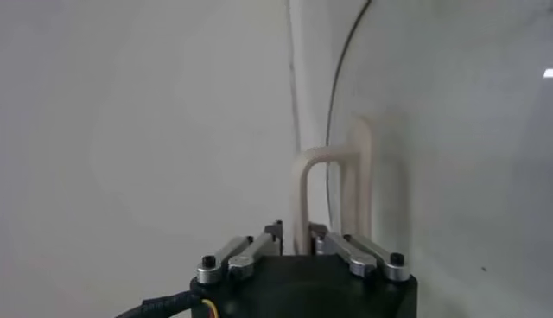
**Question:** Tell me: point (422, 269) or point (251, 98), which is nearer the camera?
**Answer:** Point (422, 269).

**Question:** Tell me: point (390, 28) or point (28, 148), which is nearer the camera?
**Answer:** Point (390, 28).

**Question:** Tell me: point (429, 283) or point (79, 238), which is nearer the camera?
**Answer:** Point (429, 283).

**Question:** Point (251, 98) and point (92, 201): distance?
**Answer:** 335 mm.

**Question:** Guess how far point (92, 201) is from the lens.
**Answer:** 499 mm.

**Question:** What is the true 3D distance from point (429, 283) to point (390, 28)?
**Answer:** 164 mm.

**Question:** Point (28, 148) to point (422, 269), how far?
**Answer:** 587 mm.

